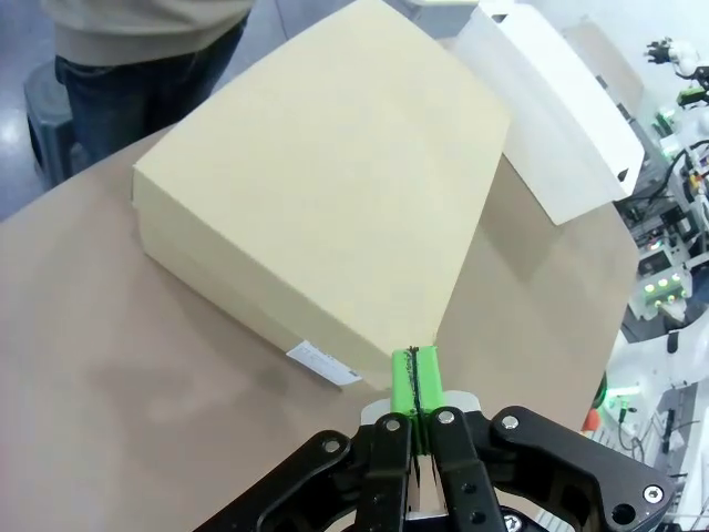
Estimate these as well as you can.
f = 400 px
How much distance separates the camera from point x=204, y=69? 0.583m
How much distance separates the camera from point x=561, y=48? 0.582m
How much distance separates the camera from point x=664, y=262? 1.931m
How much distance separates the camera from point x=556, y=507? 0.088m
